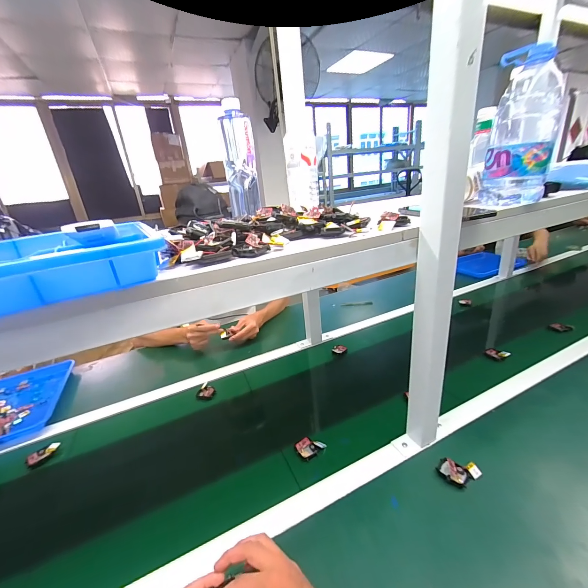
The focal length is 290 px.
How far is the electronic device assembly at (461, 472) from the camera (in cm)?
49.4
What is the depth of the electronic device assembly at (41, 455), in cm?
62.9
